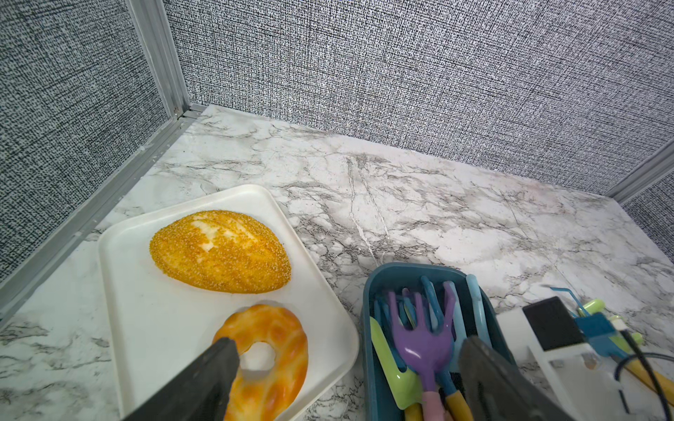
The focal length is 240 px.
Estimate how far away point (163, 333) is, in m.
0.25
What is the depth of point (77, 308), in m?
0.26
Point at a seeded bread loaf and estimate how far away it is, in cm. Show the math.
Location: (219, 251)
Endpoints: (150, 241), (288, 259)
Apparent size = √((288 − 150)² + (259 − 241)²) = 139 px
True size ≈ 16.4 cm
Depth = focal length × true size ÷ apparent size = 240 × 16.4 ÷ 139 = 28.3 cm
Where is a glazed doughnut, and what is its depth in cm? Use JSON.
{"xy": [270, 356], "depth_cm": 26.0}
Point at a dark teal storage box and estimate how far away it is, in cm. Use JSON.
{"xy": [408, 269], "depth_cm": 29.9}
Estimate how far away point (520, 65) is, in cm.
48.7
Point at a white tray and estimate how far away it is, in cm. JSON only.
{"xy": [145, 320], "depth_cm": 25.8}
